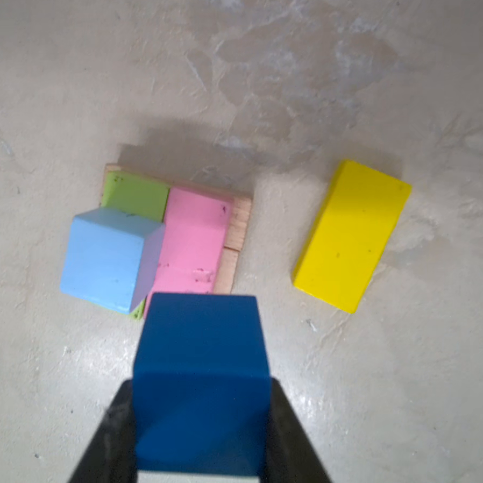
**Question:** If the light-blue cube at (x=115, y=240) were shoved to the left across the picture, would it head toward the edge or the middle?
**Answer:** the edge

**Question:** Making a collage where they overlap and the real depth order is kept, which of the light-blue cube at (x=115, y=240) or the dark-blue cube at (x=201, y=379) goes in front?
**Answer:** the dark-blue cube

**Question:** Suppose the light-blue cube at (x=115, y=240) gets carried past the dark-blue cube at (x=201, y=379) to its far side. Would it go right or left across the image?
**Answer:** right

